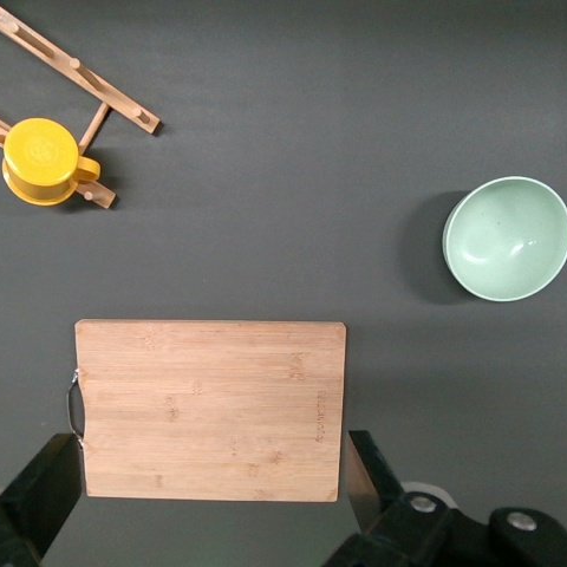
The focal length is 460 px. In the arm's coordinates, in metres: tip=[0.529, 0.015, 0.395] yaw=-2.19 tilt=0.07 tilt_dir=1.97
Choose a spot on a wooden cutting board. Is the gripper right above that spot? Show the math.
Wooden cutting board: pixel (207, 410)
Spot straight below the gripper: (247, 290)
Offset right in the picture ~ -0.053 m
Offset up in the picture ~ -0.151 m
Picture right, in the arm's axes = (cos(yaw), sin(yaw)) = (cos(-2.19), sin(-2.19)) = (-0.580, -0.814)
Picture up, in the arm's axes = (-sin(yaw), cos(yaw)) = (0.814, -0.580)
Move = offset right * picture right + offset up * picture up = -0.053 * (-0.580, -0.814) + (-0.151) * (0.814, -0.580) = (-0.092, 0.131) m
New position = tip + move = (0.529, 0.015) + (-0.092, 0.131) = (0.437, 0.146) m
Distance to move = sqrt((-0.092)**2 + 0.131**2) = 0.160 m
Lined up (within 0.02 m)? 0.160 >= 0.02, so no
